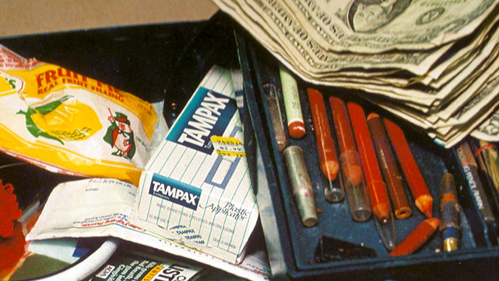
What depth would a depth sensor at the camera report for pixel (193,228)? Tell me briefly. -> Approximately 48.5 centimeters.
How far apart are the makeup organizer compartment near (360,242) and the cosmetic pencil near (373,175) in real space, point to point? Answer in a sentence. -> I'd say 4.2 centimeters.
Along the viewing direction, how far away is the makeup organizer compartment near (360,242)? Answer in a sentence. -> I'd say 44.9 centimeters.
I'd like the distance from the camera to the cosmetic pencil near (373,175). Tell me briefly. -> Depth: 45.9 centimeters.
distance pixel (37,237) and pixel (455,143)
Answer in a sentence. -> The distance is about 27.0 centimeters.
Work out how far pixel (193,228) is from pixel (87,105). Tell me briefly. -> Roughly 11.9 centimeters in a straight line.
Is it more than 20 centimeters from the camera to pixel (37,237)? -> Yes
